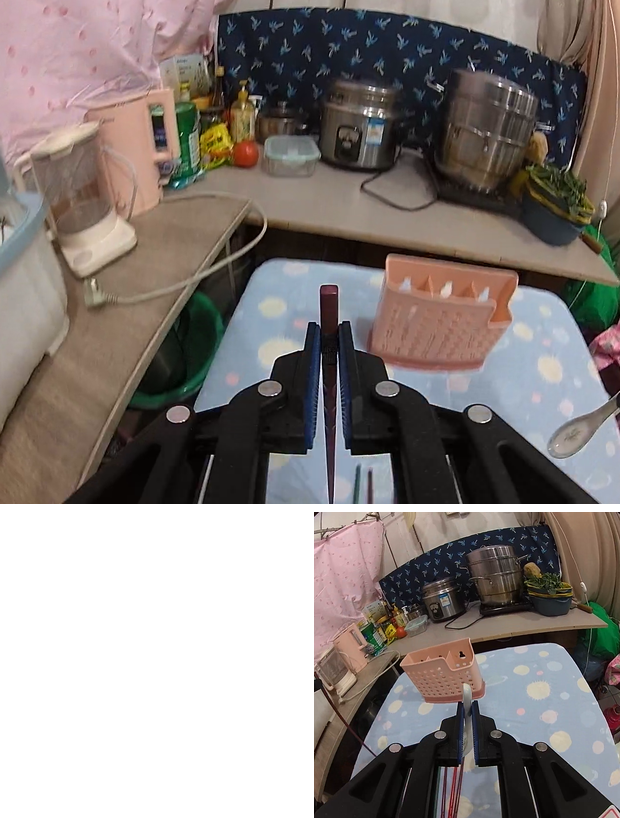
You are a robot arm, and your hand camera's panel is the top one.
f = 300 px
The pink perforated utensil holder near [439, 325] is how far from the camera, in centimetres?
33
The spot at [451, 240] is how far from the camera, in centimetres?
60
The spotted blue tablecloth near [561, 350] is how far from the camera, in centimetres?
39
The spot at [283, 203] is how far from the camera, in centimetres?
67
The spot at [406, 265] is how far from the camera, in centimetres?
36
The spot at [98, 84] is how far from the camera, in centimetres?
49
